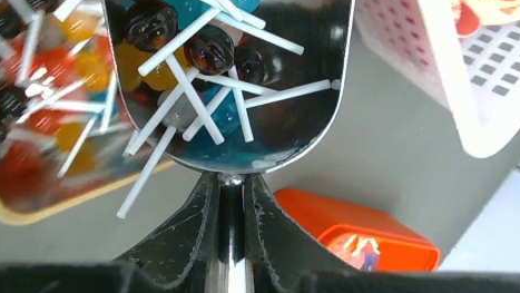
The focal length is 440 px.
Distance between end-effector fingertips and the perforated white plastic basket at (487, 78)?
about 20.3 centimeters
